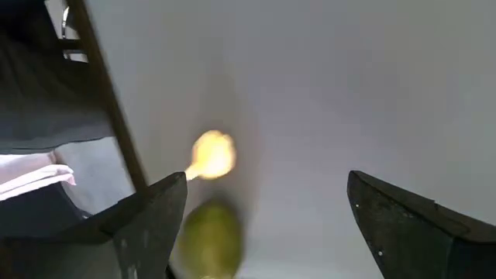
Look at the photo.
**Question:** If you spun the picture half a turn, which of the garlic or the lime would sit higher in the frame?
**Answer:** the lime

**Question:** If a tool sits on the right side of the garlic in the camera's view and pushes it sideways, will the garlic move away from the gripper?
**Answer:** yes

